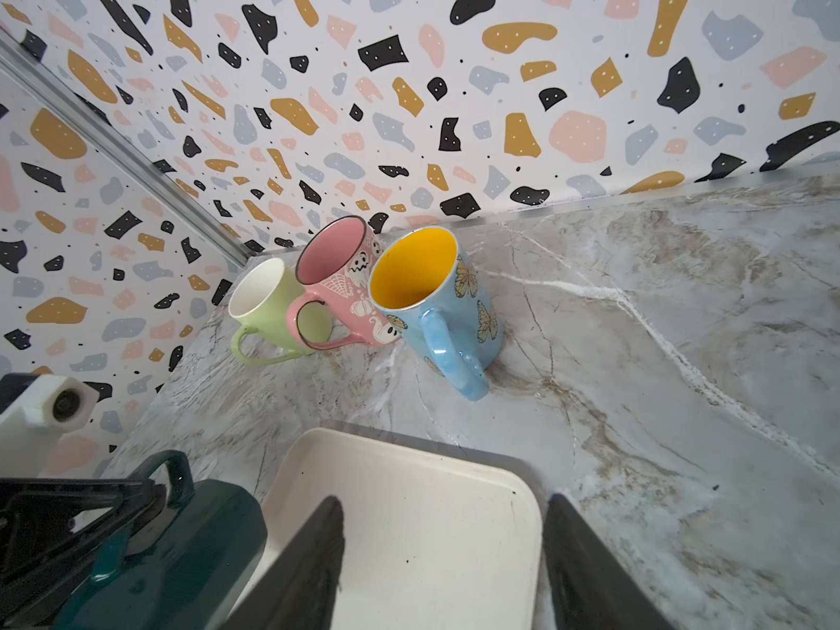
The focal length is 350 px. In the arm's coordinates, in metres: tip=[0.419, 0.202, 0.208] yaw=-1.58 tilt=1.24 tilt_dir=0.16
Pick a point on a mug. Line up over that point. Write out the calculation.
Mug: pixel (166, 567)
Spot straight below the gripper: (570, 592)
Error right in the picture ~ -0.219 m
Error up in the picture ~ 0.011 m
Picture right, in the arm's axes = (cos(yaw), sin(yaw)) = (cos(-1.58), sin(-1.58)) = (-0.009, -1.000)
Picture up, in the arm's axes = (-sin(yaw), cos(yaw)) = (1.000, -0.009)
Move = error right * picture right + error up * picture up = -0.219 * (-0.009, -1.000) + 0.011 * (1.000, -0.009) = (0.013, 0.219) m
Target = tip + move = (0.419, 0.202) + (0.013, 0.219) = (0.432, 0.421) m
Length of the move = sqrt(0.013**2 + 0.219**2) = 0.219 m
Lined up already (within 0.02 m)? 0.219 >= 0.02, so no
